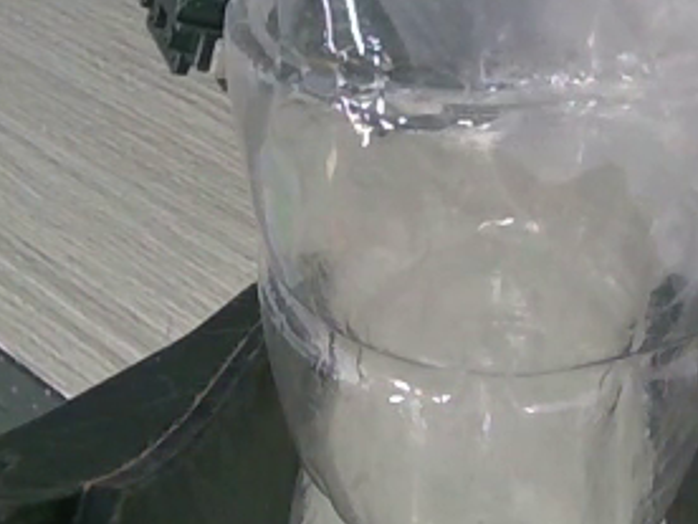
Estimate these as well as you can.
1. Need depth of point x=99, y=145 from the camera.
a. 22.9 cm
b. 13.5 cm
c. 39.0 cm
c
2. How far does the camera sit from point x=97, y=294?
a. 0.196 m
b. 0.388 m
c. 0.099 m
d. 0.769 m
b
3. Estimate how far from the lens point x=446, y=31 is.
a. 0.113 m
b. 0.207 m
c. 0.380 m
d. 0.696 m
a
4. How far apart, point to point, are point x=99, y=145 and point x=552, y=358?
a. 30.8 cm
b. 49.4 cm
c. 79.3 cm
a
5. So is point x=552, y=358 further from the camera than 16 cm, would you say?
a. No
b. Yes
a
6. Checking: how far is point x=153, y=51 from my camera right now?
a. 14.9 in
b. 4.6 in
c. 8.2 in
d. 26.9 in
a
